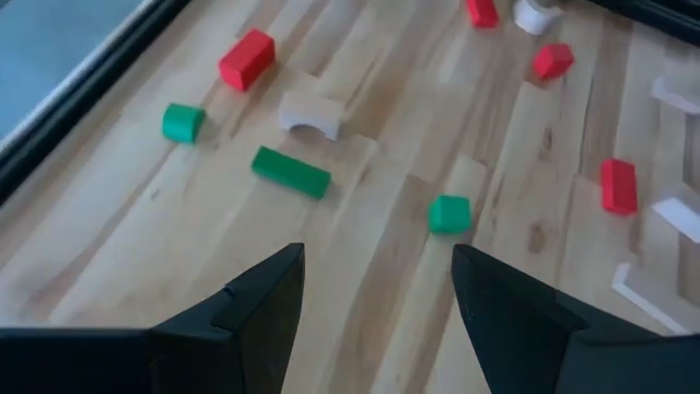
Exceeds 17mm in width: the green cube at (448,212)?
Yes.
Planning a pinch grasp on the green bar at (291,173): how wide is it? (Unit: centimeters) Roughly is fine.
3cm.
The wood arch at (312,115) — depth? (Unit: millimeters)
355mm.
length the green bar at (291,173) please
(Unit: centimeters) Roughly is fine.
8cm.
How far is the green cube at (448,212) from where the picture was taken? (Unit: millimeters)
338mm.
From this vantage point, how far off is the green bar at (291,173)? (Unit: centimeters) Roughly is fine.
35cm.
